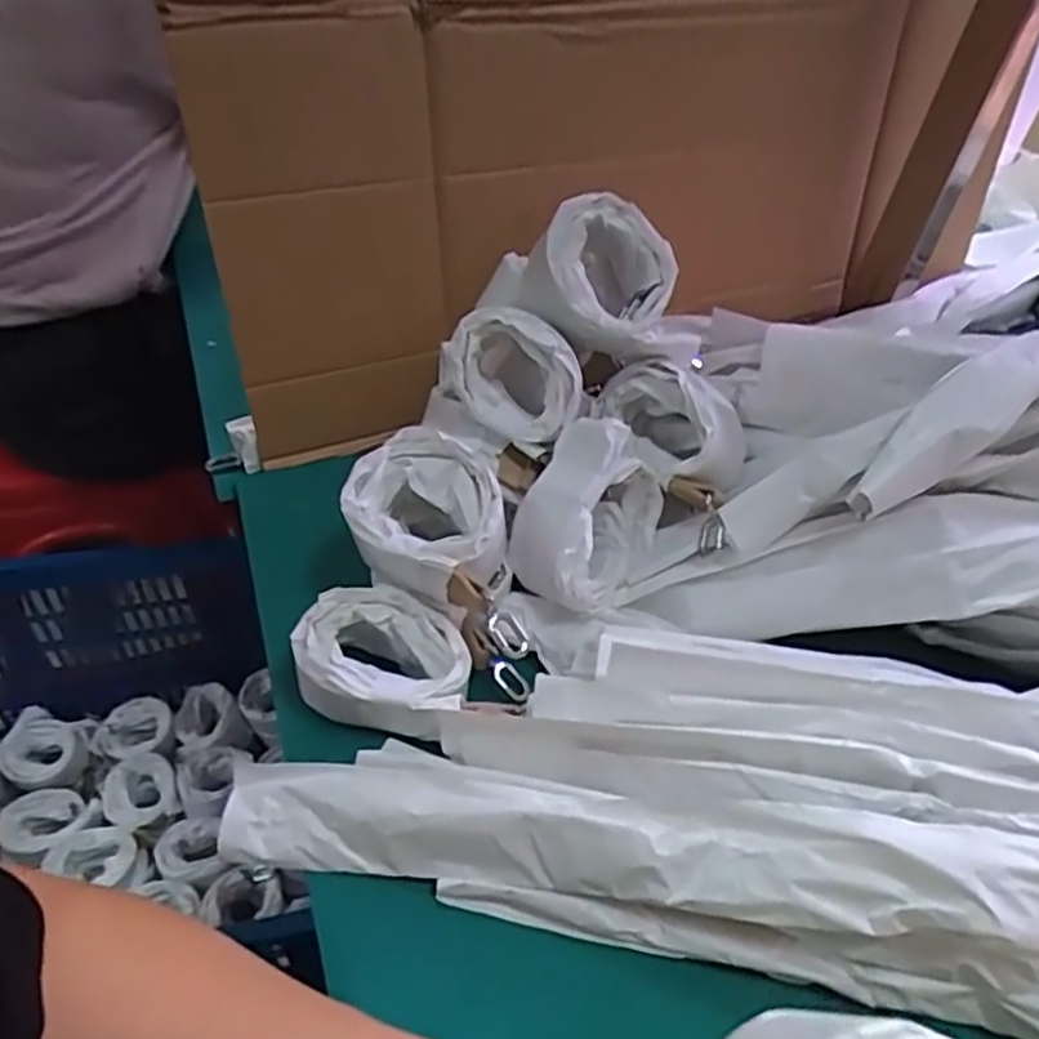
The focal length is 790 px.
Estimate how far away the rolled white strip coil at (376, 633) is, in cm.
47.7
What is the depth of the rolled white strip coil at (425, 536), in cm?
49.8
